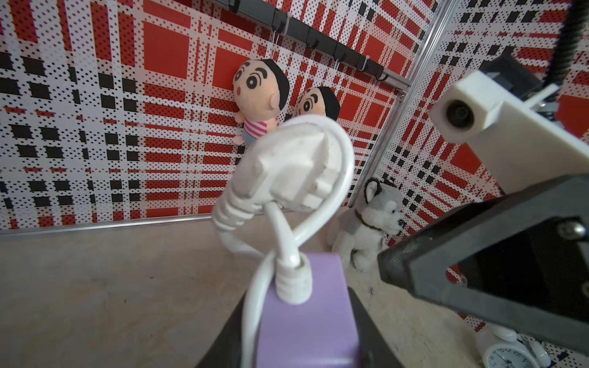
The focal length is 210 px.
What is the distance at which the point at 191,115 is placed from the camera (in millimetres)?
449

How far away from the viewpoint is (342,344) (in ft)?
0.205

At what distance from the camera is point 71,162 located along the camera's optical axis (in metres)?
0.390

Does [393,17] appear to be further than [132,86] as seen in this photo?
Yes

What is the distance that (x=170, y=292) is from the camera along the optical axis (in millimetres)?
366

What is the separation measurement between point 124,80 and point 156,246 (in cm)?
30.3

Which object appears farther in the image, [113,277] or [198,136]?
[198,136]

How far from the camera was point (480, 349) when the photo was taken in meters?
0.424

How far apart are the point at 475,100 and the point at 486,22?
680 mm

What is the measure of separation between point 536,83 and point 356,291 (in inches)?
19.03

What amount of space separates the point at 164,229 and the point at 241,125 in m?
0.288

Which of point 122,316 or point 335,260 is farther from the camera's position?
point 122,316

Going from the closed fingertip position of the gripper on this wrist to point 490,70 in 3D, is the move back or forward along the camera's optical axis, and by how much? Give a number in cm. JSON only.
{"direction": "forward", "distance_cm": 2.5}

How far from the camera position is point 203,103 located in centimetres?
44.9

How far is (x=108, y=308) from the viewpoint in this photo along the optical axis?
12.55 inches

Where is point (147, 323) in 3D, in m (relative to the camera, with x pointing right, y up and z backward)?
(-0.231, -0.204, -0.317)

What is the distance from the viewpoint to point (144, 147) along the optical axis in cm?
43.9

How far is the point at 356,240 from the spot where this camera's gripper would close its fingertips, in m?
0.469

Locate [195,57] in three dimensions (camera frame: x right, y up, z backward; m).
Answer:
(-0.197, 0.225, -0.398)

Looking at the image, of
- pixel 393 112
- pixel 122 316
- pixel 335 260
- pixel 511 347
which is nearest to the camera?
pixel 335 260

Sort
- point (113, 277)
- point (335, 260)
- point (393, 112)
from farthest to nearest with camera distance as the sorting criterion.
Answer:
point (393, 112) → point (113, 277) → point (335, 260)

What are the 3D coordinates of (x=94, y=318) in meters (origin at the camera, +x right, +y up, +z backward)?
(-0.299, -0.188, -0.304)

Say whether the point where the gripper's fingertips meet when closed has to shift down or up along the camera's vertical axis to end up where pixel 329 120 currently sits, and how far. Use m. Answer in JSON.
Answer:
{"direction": "up", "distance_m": 0.070}

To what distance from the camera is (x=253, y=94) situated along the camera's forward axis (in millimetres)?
378

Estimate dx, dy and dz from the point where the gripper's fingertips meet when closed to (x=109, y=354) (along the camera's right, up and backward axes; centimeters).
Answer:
(-25.4, -16.6, -18.2)

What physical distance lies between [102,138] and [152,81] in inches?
5.62

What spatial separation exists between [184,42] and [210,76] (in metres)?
0.065
